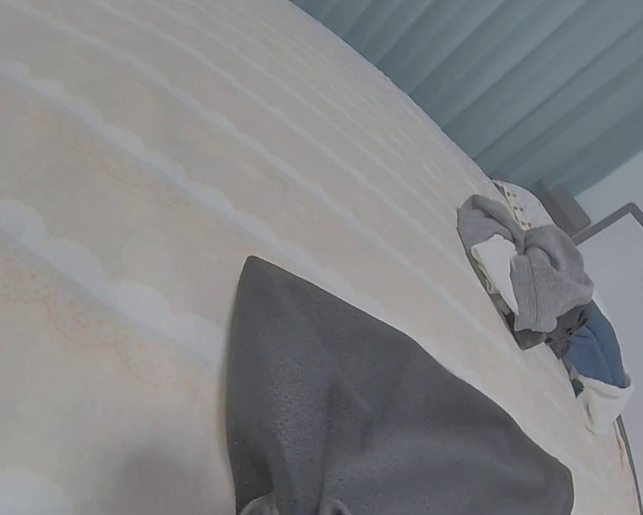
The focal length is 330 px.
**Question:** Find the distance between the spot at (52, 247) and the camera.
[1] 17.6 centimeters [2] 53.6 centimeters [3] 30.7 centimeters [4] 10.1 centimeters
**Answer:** 4

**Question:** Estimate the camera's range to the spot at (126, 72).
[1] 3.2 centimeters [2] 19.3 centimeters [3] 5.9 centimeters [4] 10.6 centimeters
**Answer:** 2

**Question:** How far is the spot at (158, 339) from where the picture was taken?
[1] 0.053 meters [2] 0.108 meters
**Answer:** 2

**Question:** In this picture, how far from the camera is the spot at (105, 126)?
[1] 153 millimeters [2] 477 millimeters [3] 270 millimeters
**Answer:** 1

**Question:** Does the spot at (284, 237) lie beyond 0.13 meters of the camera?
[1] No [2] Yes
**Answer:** 2

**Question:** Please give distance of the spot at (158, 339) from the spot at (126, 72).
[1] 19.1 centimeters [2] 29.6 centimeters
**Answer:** 1

